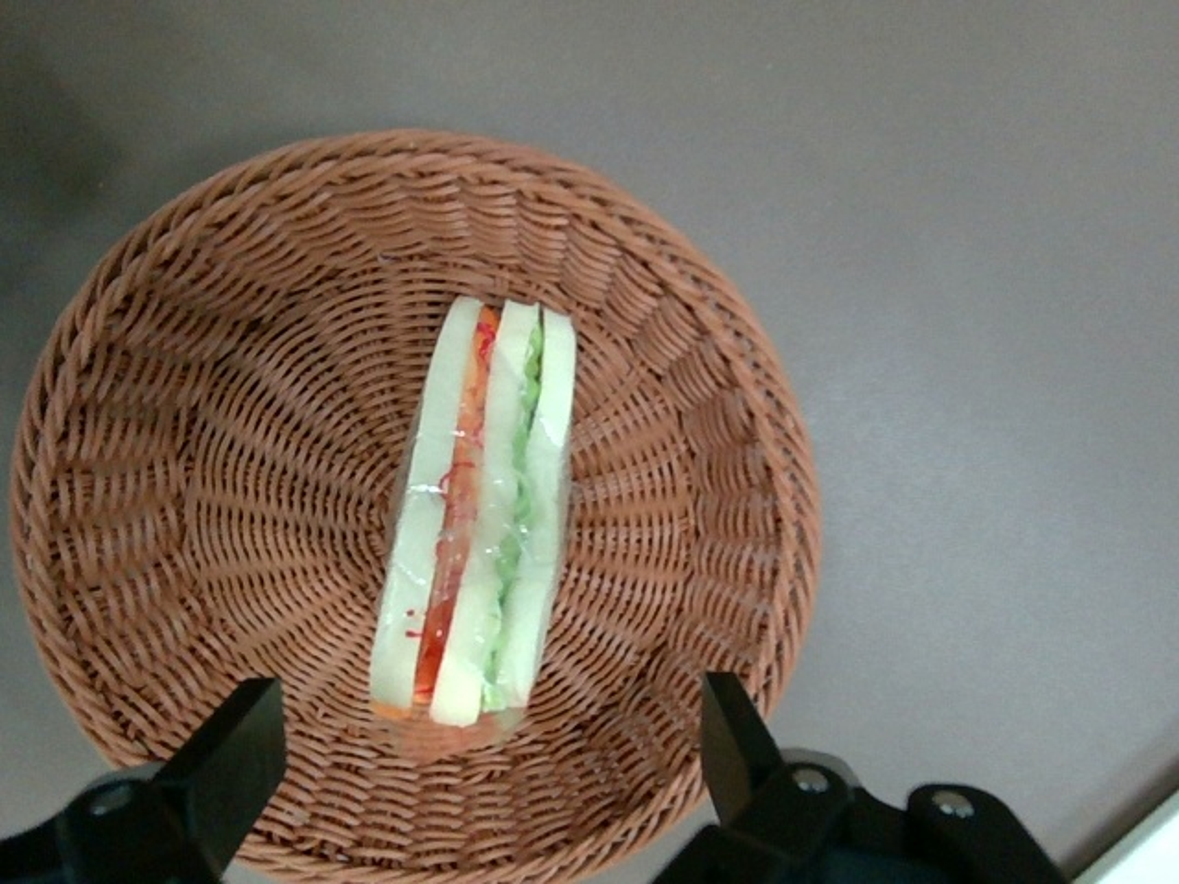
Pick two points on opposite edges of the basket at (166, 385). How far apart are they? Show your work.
Physical size ≈ 28.7 cm
Opposite edges: (11, 507), (818, 507)
Apparent size = 818 - 11 = 807 px
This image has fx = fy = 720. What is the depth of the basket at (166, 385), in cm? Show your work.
Depth = focal length × physical size / apparent size = 720 × 28.7 / 807 = 25.6 cm
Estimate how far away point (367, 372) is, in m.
0.285
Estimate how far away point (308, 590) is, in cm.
30.2
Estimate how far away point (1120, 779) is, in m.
0.343
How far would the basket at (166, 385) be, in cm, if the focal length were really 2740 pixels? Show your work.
Depth = focal length × physical size / apparent size = 2740 × 28.7 / 807 = 97.4 cm
